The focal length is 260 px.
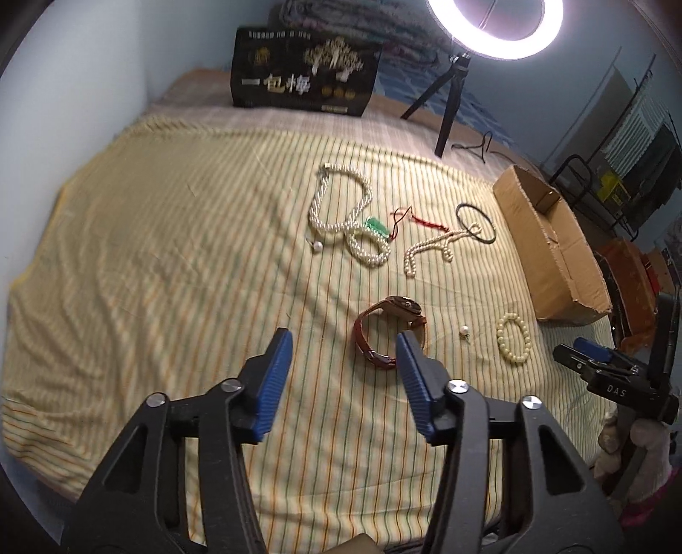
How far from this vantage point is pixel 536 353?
0.785ft

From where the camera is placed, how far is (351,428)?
0.169m

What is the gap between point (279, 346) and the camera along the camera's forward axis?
0.100 meters

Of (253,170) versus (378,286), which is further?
(253,170)

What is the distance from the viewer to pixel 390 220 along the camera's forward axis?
28.5 cm

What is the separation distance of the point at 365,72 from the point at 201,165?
0.302m

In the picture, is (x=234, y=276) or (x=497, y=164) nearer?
(x=234, y=276)

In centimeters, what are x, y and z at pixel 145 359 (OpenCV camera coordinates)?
(-14.9, 6.9, 14.9)

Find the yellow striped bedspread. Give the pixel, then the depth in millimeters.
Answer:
[170,264], 194 millimeters

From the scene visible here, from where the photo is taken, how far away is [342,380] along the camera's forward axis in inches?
7.35

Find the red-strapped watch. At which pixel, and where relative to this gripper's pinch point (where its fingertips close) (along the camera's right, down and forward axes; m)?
(385, 330), offset (0.037, 0.017, 0.086)

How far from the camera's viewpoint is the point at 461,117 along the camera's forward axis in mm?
656

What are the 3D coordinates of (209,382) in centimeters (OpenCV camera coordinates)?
(-9.5, 8.2, 15.9)

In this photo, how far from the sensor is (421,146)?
0.415 m

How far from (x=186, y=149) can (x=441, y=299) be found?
347 mm

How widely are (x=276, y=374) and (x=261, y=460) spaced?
0.113m

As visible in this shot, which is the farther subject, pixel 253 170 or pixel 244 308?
pixel 253 170

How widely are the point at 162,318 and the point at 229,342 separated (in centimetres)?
6.0

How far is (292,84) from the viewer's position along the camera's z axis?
341 millimetres
